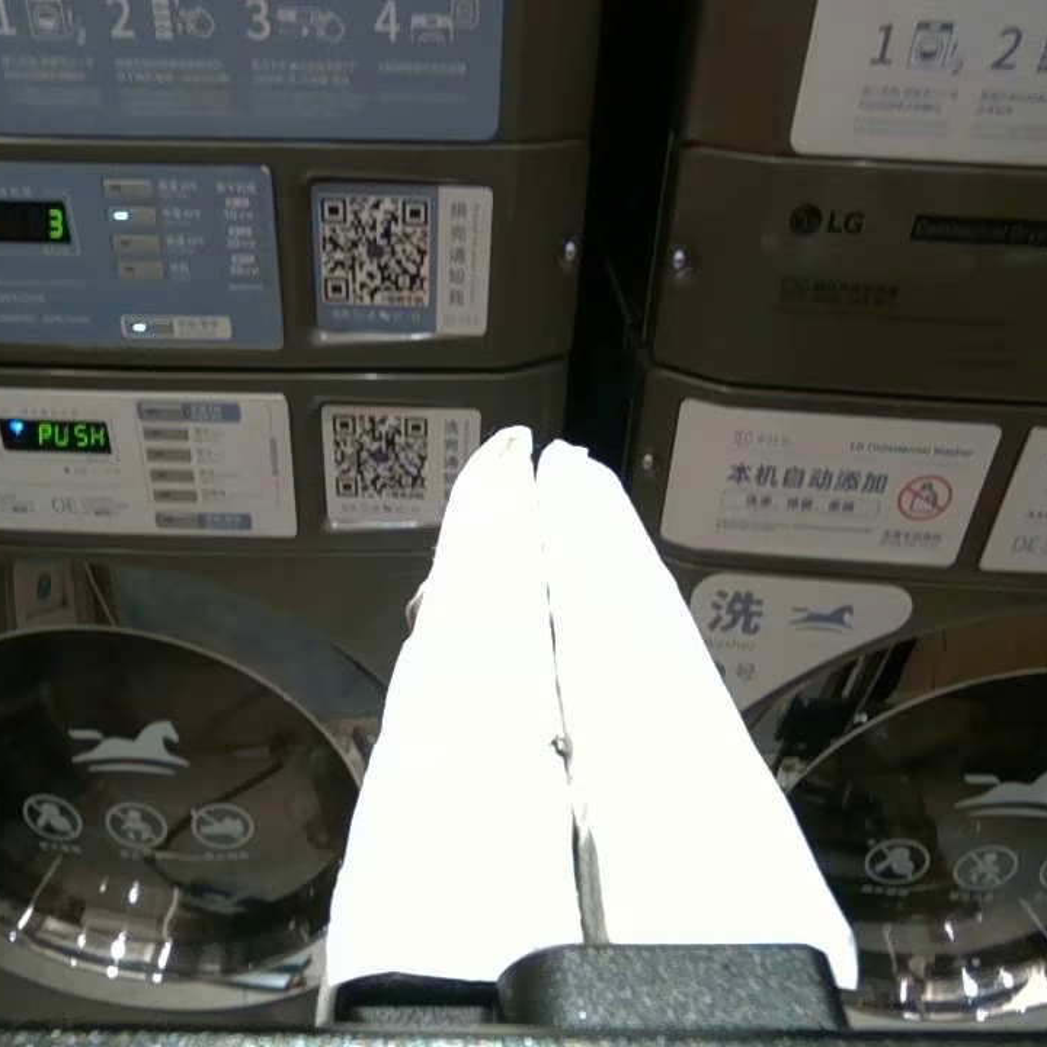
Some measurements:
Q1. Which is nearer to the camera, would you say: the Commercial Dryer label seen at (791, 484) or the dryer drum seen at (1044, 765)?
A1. Going with the Commercial Dryer label.

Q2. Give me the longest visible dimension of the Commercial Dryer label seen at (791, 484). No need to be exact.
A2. It's about 19 centimetres long.

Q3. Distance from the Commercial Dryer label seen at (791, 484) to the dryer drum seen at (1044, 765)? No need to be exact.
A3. Straight line: 37 centimetres.

